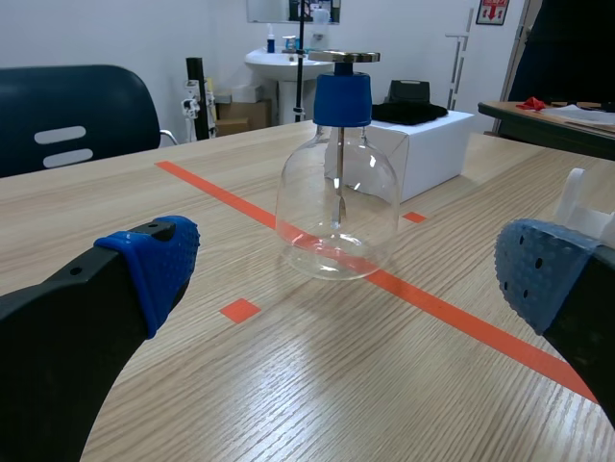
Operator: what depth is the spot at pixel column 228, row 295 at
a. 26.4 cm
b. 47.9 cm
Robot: a. 26.4 cm
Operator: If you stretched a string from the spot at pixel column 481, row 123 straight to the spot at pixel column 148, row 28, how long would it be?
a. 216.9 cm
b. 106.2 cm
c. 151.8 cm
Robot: a. 216.9 cm
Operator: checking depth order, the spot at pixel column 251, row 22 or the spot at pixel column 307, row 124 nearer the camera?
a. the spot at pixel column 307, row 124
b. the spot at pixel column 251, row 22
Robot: a. the spot at pixel column 307, row 124
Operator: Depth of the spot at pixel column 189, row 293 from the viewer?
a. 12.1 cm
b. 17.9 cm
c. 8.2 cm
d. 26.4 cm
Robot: d. 26.4 cm
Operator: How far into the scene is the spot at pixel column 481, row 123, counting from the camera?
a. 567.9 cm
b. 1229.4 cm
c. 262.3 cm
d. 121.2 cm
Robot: c. 262.3 cm
